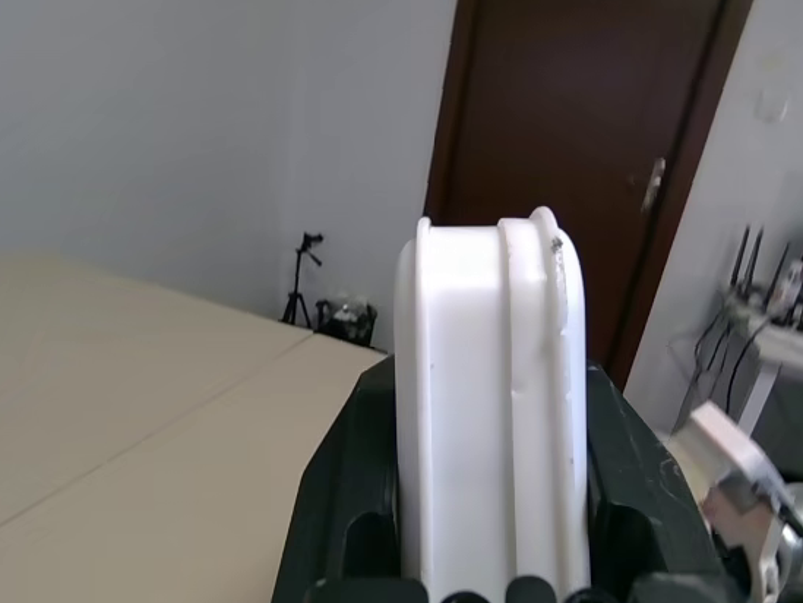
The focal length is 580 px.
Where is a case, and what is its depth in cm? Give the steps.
Pixel: (496, 404)
Edge pixels: (397, 409), (584, 404)
Size in pixels = √((584 - 397)² + (409 - 404)²) = 187 px
Real size ≈ 2.8 cm
Distance from the camera = focal length × real size / size in pixels = 580 × 2.8 / 187 = 8.7 cm
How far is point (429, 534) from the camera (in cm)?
8.2
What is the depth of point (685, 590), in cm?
6.5
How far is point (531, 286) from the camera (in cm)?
8.6
